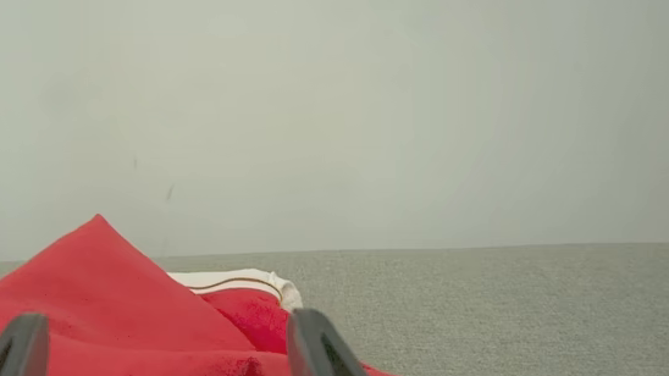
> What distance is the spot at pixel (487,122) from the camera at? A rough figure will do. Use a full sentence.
The photo places the spot at pixel (487,122) at a depth of 63cm.
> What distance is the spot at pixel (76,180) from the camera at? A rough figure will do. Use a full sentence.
The photo places the spot at pixel (76,180) at a depth of 61cm.
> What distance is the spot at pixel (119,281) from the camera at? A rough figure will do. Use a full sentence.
The photo places the spot at pixel (119,281) at a depth of 26cm.
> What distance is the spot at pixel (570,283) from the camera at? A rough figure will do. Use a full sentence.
The photo places the spot at pixel (570,283) at a depth of 41cm.
